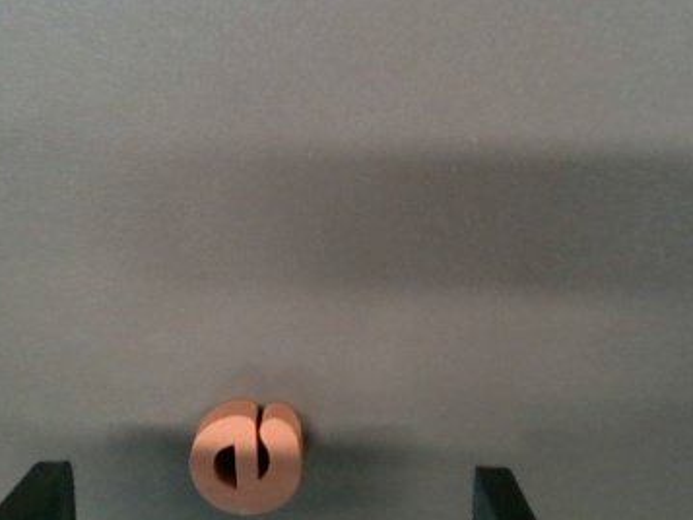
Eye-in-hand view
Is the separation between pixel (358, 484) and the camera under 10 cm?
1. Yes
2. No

2.

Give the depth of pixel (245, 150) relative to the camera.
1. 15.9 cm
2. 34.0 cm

1.

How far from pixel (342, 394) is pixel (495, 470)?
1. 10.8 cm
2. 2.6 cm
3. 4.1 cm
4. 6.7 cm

3.

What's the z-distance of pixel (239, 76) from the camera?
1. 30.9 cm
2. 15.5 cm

2.

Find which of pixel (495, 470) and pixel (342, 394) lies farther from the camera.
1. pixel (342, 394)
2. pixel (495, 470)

1.

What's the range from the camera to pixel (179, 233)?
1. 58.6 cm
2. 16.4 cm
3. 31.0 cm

2.

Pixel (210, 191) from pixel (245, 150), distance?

1.2 cm.

